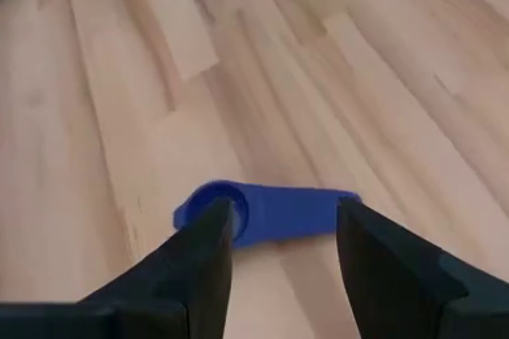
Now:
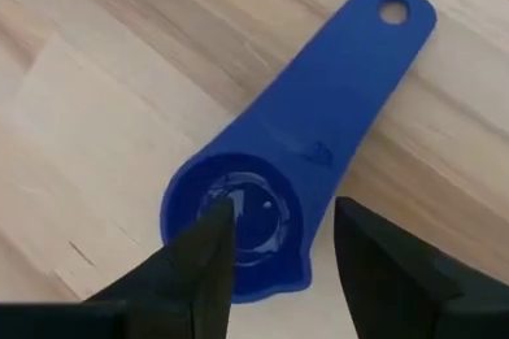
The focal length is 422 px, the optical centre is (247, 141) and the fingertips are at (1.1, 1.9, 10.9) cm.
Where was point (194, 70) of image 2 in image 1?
[240, 152]
